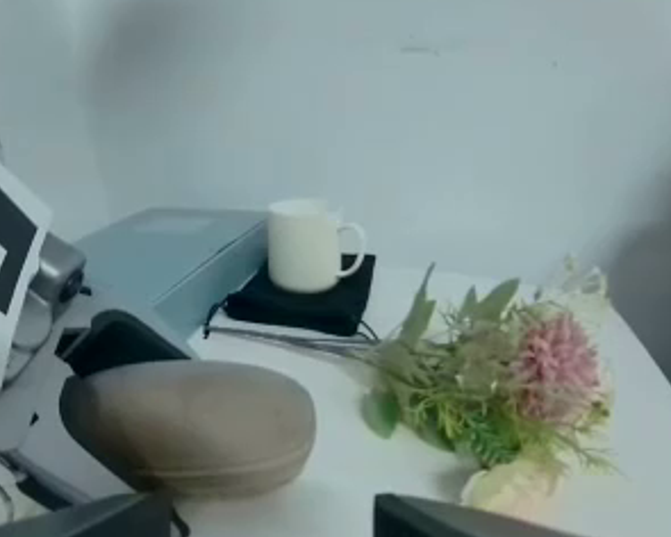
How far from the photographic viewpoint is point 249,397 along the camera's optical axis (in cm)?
15.9

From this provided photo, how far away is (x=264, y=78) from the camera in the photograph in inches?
18.82

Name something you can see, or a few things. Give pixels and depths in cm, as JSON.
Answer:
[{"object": "tan oval case", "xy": [194, 424], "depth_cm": 14.2}]

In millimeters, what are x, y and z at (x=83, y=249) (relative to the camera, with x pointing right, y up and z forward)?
(-312, 35, 360)

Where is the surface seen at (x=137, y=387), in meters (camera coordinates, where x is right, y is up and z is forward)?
(-0.103, -0.061, 0.152)

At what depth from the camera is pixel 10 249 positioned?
0.309 ft

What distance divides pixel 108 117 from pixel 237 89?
262mm

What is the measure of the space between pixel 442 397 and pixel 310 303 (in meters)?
0.179

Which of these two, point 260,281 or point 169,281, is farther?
point 260,281

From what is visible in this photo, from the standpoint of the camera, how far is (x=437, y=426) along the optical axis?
20.5 cm

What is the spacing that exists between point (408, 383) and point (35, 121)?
661 millimetres

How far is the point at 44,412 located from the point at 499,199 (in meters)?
0.545

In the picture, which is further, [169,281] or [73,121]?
[73,121]

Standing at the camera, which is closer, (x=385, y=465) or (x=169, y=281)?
(x=385, y=465)

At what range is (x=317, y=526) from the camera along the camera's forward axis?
15.6cm

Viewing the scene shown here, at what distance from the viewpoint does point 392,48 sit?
0.442 meters

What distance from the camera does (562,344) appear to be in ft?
0.560

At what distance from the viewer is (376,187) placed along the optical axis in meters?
0.510
